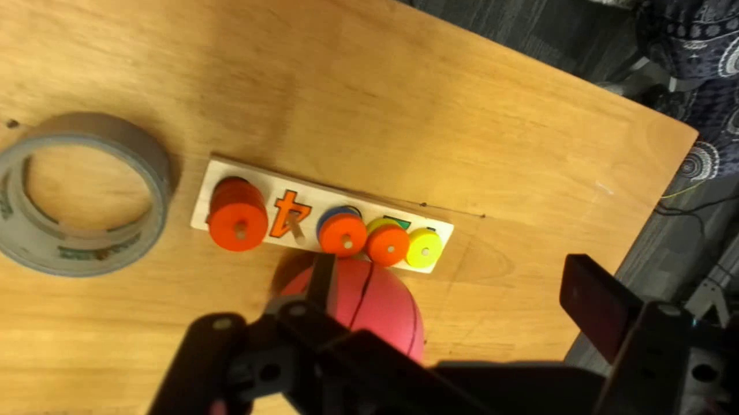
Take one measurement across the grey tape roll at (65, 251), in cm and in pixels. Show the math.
True size: about 9.7 cm
Edges: (86, 113), (86, 276)
Size in pixels = 276 - 113 = 163 px
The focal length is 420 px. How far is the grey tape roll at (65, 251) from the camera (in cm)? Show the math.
Depth = focal length * true size / size in pixels = 420 * 9.7 / 163 = 25.0 cm
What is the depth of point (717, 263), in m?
2.488
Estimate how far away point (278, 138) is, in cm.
30.7
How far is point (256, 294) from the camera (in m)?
0.357
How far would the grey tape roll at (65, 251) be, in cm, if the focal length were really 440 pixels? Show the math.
Depth = focal length * true size / size in pixels = 440 * 9.7 / 163 = 26.2 cm
